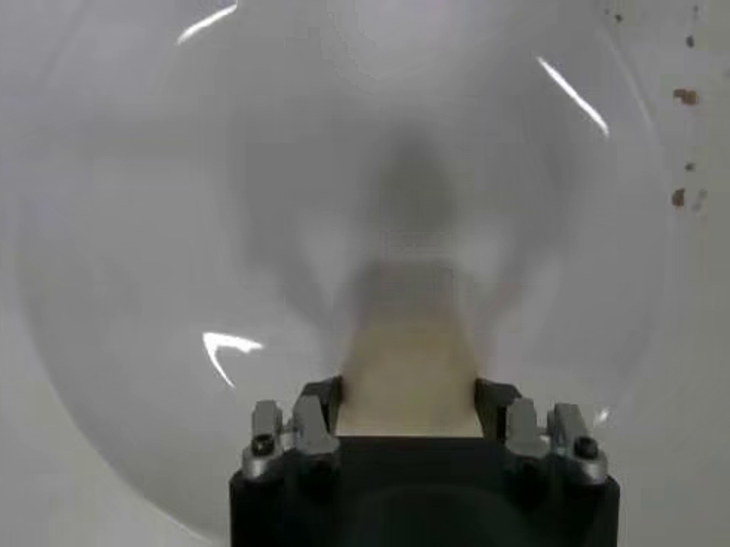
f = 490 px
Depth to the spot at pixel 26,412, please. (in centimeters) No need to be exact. 26cm
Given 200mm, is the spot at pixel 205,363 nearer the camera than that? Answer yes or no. no
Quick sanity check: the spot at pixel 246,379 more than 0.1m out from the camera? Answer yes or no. yes
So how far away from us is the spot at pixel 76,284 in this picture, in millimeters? 238mm
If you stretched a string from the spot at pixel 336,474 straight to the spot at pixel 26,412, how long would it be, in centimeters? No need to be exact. 20cm
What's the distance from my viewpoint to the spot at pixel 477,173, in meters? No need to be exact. 0.26m
